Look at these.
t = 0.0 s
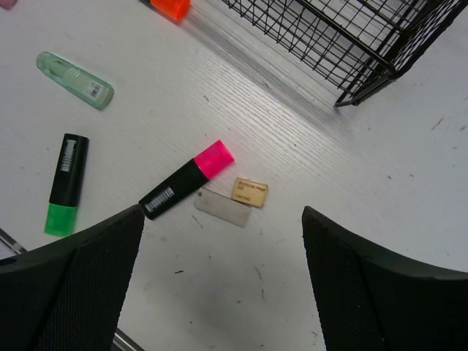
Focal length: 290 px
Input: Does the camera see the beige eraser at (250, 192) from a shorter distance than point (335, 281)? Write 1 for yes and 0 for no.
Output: 0
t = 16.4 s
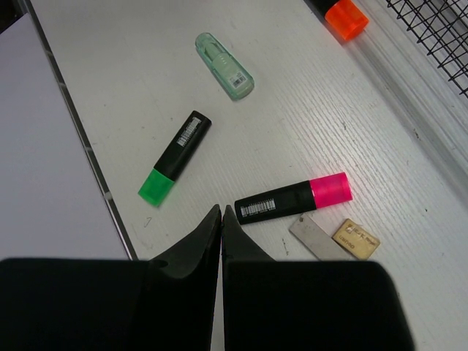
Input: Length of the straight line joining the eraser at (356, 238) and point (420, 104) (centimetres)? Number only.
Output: 13.4
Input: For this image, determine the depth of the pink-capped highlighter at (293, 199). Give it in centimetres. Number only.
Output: 25.7
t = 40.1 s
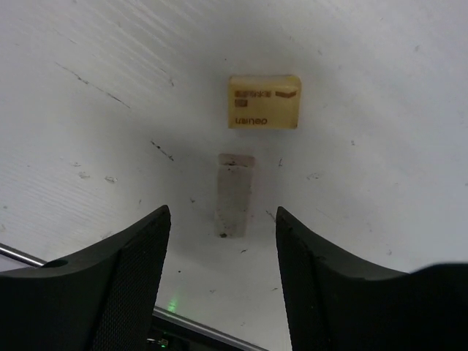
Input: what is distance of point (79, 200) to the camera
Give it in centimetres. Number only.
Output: 18.2
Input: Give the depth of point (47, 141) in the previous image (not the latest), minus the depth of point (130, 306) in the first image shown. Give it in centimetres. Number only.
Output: 4.7
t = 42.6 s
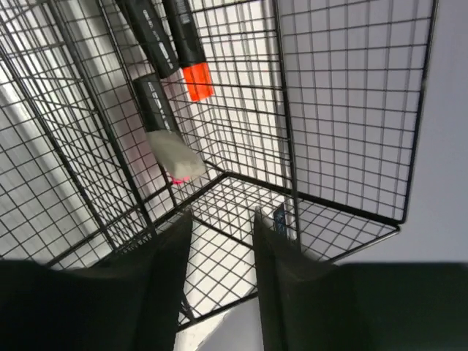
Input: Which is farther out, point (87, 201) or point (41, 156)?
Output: point (87, 201)
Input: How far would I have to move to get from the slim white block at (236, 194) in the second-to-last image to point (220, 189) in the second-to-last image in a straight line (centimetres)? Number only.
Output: 1.0
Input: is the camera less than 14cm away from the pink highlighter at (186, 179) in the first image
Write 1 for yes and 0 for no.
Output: 0
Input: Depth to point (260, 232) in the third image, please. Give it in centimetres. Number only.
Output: 19.1
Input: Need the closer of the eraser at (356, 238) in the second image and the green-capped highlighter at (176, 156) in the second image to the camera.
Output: eraser
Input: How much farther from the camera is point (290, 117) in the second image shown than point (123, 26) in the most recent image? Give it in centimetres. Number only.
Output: 4.1
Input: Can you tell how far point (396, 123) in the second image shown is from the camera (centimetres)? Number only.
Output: 25.7
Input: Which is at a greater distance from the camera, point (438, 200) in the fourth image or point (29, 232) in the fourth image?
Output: point (438, 200) in the fourth image
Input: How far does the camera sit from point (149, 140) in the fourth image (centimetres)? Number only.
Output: 25.9
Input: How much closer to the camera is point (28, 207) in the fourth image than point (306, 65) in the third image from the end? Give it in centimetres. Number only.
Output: 4.5
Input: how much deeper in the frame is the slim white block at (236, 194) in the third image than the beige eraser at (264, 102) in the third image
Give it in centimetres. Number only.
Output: 3.4
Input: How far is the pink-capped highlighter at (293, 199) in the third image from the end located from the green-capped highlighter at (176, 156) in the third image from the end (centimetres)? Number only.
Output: 12.4
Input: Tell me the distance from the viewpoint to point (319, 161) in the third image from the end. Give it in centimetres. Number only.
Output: 27.0
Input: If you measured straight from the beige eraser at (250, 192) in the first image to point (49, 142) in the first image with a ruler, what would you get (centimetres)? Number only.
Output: 22.0
